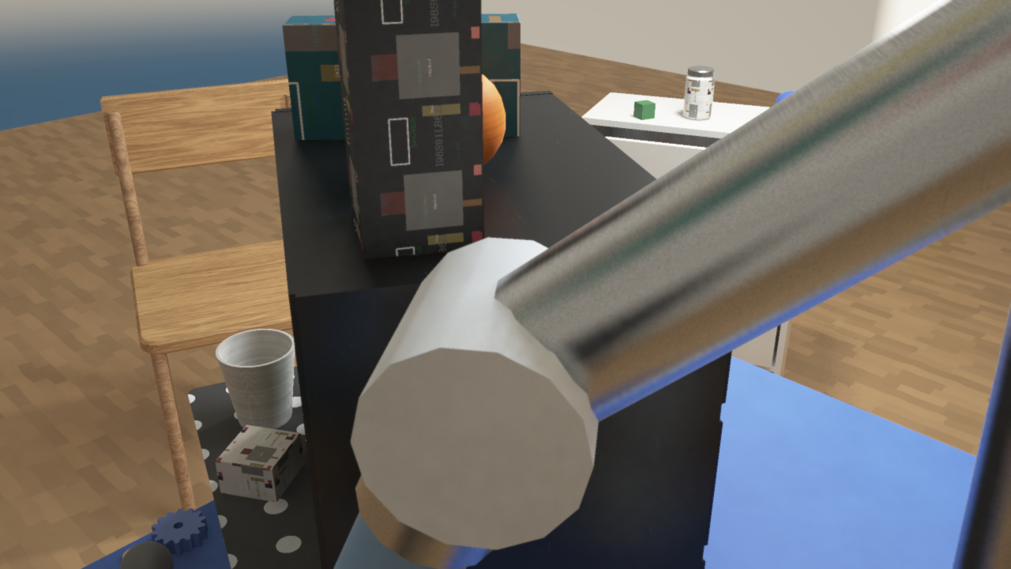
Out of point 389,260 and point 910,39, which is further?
point 389,260

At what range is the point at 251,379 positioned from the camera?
3.078ft

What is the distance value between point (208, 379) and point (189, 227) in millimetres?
1173

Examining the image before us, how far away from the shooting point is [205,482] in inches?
82.58

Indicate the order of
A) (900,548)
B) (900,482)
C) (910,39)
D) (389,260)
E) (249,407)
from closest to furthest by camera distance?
(910,39) < (389,260) < (900,548) < (900,482) < (249,407)

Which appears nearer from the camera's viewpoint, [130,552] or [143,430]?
[130,552]

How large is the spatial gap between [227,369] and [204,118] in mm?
1227

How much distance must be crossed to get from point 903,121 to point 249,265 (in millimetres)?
1954

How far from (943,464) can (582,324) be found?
2.561 feet

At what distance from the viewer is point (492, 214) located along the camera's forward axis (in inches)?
22.00

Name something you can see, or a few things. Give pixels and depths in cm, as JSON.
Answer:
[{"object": "cup", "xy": [261, 383], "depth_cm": 94.4}]

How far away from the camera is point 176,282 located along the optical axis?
6.565 feet

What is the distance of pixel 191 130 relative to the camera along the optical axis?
2.010 metres

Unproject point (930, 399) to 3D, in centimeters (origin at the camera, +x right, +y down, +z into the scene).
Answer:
(113.2, 30.7, 240.3)

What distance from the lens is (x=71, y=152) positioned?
14.196 feet

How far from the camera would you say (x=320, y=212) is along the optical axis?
56.3 centimetres

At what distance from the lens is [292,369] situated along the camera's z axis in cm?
97.5

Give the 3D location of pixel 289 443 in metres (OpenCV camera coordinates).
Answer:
(-0.214, 0.158, 0.892)
